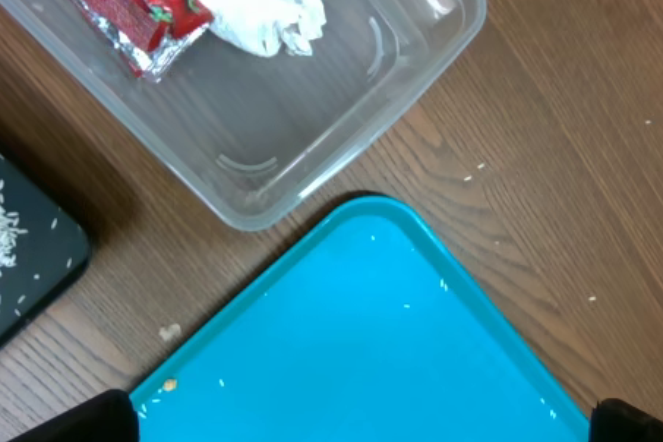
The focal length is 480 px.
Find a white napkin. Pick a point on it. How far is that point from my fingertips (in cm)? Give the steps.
Where the fingertips would meet: pixel (360, 418), depth ≈ 9.5 cm
White napkin: pixel (270, 13), depth ≈ 27.8 cm
Forward = object depth - fingertip depth = 27.8 - 9.5 = 18.3 cm
Right of the fingertips ≈ -5.5 cm
Down from the fingertips ≈ -17.2 cm
Distance = sqrt(forward^2 + right^2 + down^2) = sqrt(18.3^2 + (-5.5)^2 + (-17.2)^2) = 25.7 cm
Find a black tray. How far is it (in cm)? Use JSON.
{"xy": [51, 249], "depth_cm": 29.9}
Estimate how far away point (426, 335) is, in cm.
38.3
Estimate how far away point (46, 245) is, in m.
0.297
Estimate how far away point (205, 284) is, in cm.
33.7
